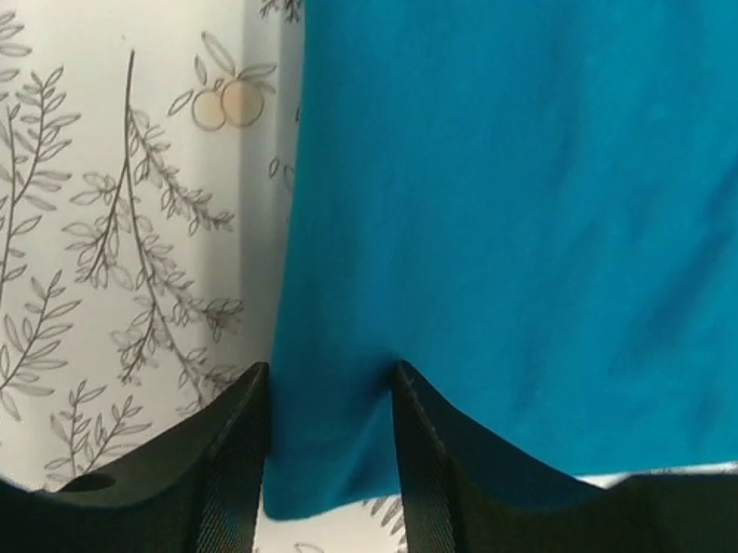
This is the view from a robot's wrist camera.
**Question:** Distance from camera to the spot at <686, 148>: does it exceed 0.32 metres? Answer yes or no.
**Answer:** No

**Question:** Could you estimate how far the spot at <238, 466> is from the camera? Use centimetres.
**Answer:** Around 9.8 centimetres.

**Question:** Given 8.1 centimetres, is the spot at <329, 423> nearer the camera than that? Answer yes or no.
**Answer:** No

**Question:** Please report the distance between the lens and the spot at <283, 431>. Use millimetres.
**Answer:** I'd estimate 148 millimetres.

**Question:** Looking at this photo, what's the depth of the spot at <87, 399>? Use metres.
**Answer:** It's roughly 0.140 metres from the lens.

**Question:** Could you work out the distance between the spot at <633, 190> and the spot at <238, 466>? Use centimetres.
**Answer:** They're about 12.3 centimetres apart.

